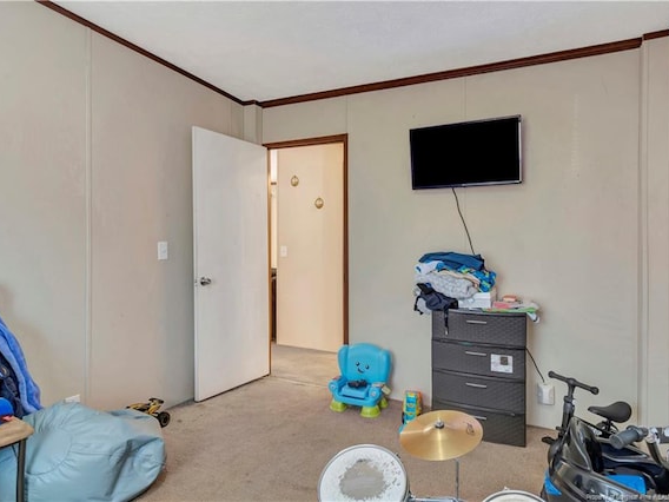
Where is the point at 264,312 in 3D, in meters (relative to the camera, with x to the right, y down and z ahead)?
(-0.65, 0.57, 3.96)

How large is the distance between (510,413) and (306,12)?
2656 mm

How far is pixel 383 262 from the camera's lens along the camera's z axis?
11.4 ft

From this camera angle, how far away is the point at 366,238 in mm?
3534

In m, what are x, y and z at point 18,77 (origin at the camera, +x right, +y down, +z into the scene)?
(-1.65, -0.91, 2.22)

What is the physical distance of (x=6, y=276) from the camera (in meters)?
2.17

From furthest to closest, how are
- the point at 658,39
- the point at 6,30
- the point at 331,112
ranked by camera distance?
the point at 331,112 > the point at 658,39 > the point at 6,30

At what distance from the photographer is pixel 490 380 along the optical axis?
8.81 feet

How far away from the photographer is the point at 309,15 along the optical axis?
7.89 ft

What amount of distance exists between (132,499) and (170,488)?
0.58 feet

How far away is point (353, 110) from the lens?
11.7 feet

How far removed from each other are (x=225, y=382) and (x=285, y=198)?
7.71 feet

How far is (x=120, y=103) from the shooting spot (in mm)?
2781

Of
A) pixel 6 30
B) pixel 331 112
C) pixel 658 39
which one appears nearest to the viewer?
pixel 6 30

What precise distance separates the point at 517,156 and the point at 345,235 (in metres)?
1.45

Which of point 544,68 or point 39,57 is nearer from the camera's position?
point 39,57

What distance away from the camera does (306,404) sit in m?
3.32

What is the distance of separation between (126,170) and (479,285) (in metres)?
2.47

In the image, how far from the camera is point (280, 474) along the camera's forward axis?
7.55ft

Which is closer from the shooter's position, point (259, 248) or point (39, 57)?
point (39, 57)

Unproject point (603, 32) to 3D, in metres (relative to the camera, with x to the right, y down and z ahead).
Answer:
(1.64, -1.33, 2.58)

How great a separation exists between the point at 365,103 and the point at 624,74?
1.79 meters
